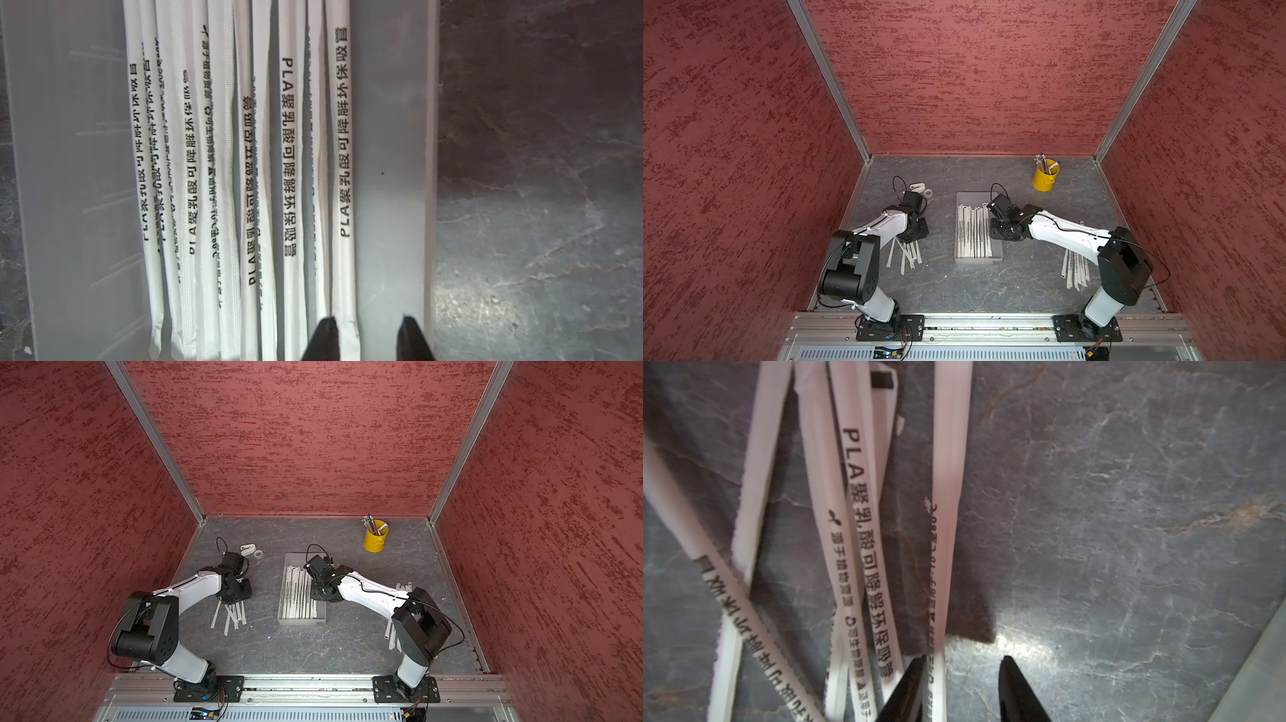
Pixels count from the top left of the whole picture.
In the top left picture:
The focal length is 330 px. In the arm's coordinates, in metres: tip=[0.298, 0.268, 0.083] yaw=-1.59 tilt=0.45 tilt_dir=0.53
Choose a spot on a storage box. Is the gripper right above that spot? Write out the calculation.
Storage box: at (64, 115)
Going straight down, the gripper lands at: (400, 249)
Gap right in the picture ≈ -0.154 m
Gap up in the picture ≈ 0.059 m
Picture right, in the arm's axes = (cos(yaw), sin(yaw)) = (cos(-1.59), sin(-1.59)) = (-0.019, -1.000)
Picture up, in the arm's axes = (-sin(yaw), cos(yaw)) = (1.000, -0.019)
Move = gap right · picture right + gap up · picture up = -0.154 · (-0.019, -1.000) + 0.059 · (1.000, -0.019) = (0.062, 0.153) m
Target = tip + move = (0.298, 0.268) + (0.062, 0.153) = (0.360, 0.421) m
Length of the move = √(0.062² + 0.153²) = 0.165 m
Lined up (within 0.02 m)? 0.165 ≥ 0.02, so no
